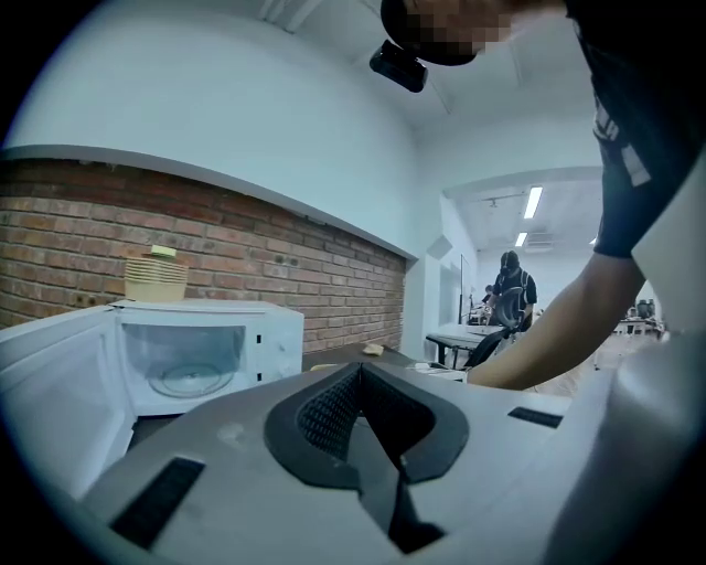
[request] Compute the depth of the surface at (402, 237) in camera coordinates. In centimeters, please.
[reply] 115.1 centimeters.
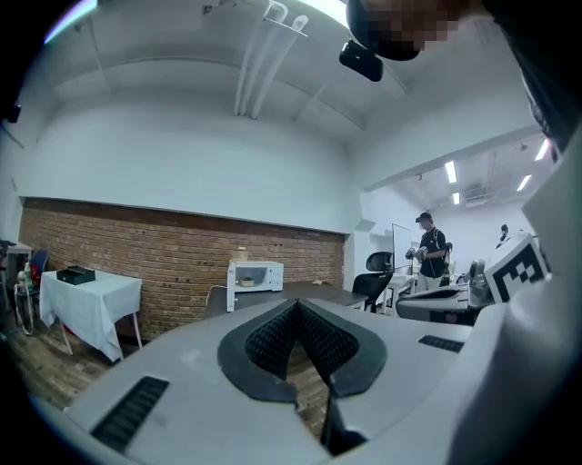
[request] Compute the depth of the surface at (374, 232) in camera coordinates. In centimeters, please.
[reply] 217.4 centimeters.
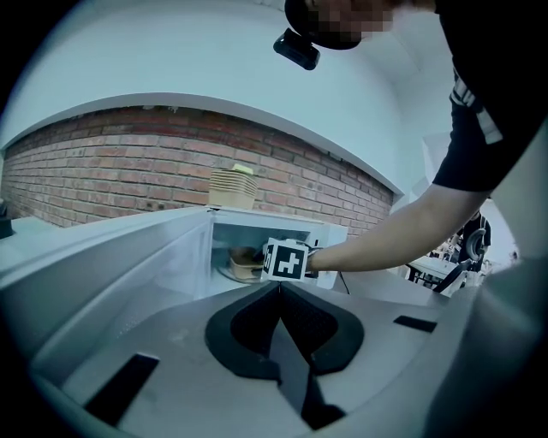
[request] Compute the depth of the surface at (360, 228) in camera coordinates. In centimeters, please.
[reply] 90.6 centimeters.
